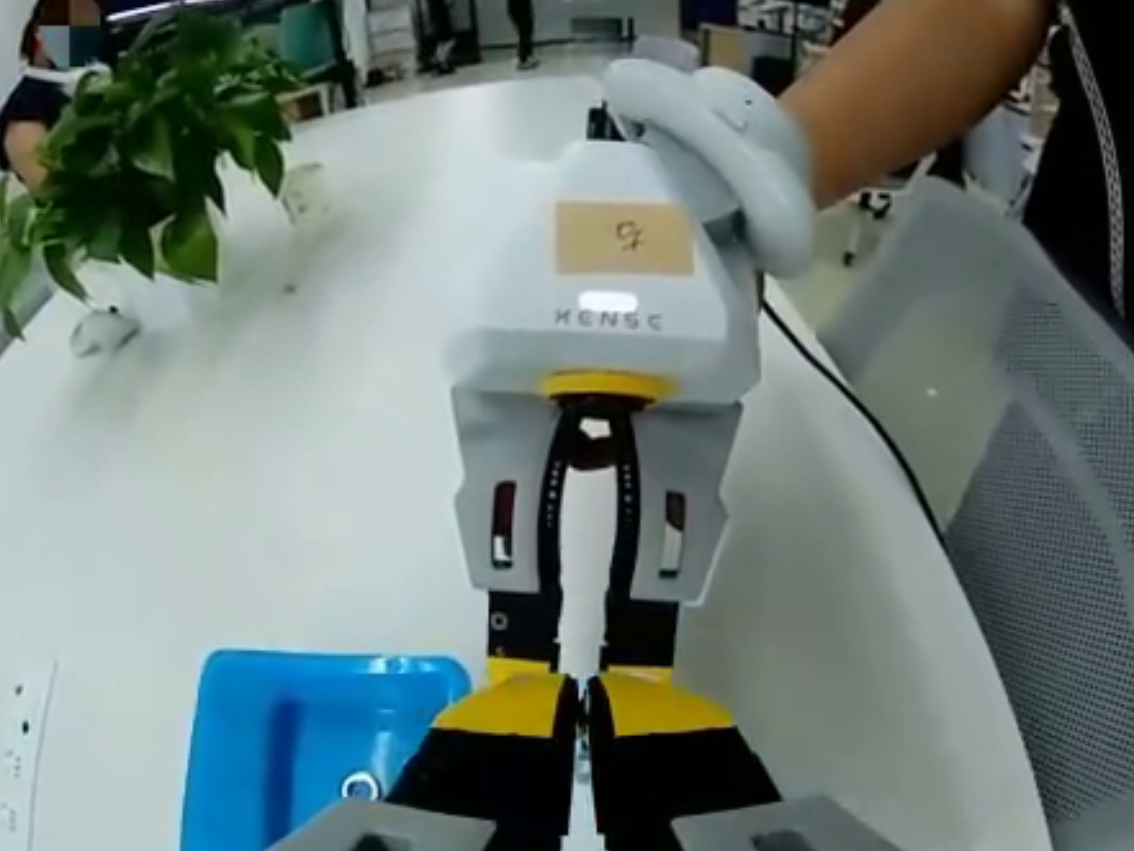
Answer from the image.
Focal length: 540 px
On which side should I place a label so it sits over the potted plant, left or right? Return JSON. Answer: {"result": "left"}
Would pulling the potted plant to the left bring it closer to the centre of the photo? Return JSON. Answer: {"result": "no"}
